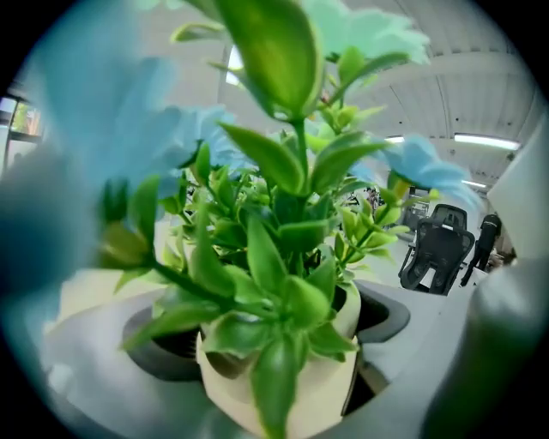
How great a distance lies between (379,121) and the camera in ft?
6.093

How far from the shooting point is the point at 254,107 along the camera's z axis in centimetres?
249.2
